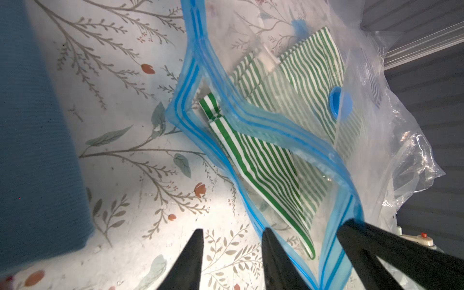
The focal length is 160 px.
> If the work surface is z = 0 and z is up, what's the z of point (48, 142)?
1.4 in
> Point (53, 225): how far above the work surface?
1.6 in
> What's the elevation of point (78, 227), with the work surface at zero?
1.5 in
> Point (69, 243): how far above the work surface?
1.6 in
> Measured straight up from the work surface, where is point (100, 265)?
0.0 in
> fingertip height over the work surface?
2.3 in
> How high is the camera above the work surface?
5.5 in
